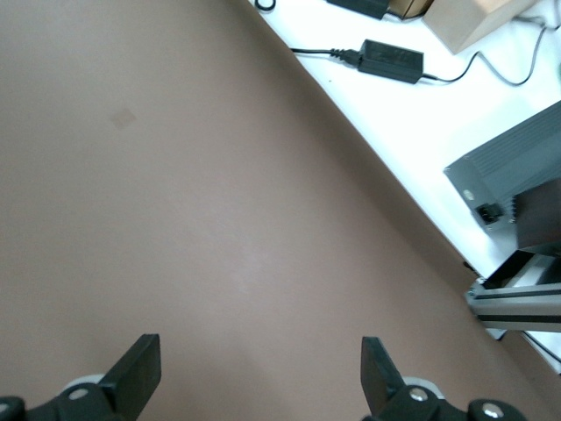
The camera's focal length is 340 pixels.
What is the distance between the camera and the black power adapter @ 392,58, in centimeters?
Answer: About 55.1 cm
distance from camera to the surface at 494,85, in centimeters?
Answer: About 59.9 cm
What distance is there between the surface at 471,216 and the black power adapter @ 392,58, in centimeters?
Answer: About 28.2 cm
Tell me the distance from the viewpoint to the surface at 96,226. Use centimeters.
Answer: About 42.8 cm
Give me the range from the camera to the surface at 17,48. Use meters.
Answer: About 0.480 m
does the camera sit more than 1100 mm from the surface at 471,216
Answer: No
